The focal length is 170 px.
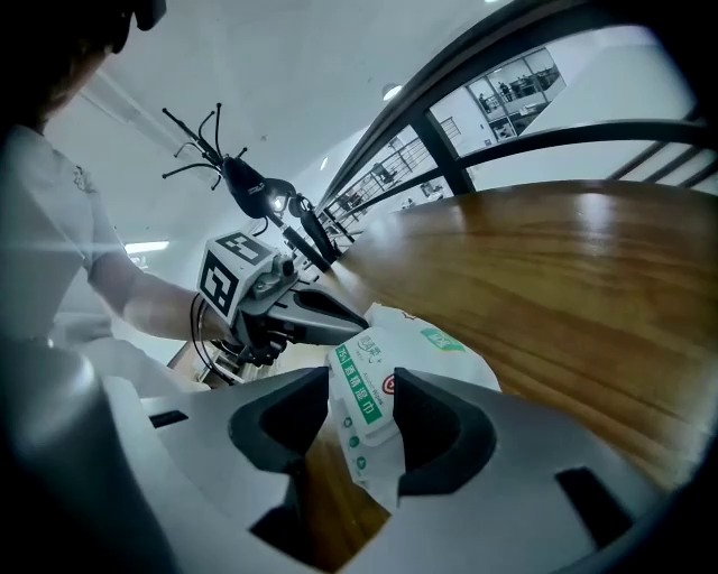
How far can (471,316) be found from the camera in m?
0.157

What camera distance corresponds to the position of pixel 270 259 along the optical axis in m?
0.192

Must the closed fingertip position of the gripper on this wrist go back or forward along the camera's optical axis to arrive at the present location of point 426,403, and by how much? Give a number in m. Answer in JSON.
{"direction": "back", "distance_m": 0.042}

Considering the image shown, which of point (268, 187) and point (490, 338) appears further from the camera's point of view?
point (268, 187)

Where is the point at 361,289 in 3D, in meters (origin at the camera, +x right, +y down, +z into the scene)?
(0.002, 0.004, 0.367)

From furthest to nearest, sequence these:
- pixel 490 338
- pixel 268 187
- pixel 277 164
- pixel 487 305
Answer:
pixel 277 164 > pixel 268 187 > pixel 487 305 > pixel 490 338

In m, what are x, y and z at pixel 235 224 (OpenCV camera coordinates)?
(-3.051, -1.532, 3.445)

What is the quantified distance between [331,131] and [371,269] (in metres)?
4.734

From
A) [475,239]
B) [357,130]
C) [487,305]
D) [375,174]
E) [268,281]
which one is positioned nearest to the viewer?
[487,305]

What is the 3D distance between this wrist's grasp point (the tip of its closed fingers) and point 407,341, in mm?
57

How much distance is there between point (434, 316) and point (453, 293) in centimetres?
3.8

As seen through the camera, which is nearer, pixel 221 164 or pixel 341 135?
pixel 221 164

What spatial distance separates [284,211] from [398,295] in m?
0.612

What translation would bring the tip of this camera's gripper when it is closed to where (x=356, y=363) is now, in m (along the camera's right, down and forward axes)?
(0.003, 0.010, 0.028)

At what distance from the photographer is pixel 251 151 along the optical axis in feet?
8.508

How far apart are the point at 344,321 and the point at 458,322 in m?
0.121

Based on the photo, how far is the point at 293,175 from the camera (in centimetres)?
346.2

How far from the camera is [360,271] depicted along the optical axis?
1.448 ft

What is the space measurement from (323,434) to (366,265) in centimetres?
37.1

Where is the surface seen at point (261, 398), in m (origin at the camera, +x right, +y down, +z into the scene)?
(-0.040, 0.044, 0.055)

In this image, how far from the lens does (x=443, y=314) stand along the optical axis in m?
0.184

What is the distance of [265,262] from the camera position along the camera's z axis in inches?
7.07

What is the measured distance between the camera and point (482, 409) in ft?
0.153

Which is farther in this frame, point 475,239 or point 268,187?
point 268,187

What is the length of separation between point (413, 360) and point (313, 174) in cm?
483.7

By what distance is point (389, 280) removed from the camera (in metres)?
0.313

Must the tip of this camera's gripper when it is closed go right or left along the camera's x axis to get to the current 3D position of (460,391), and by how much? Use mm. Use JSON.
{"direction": "right", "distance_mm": 50}
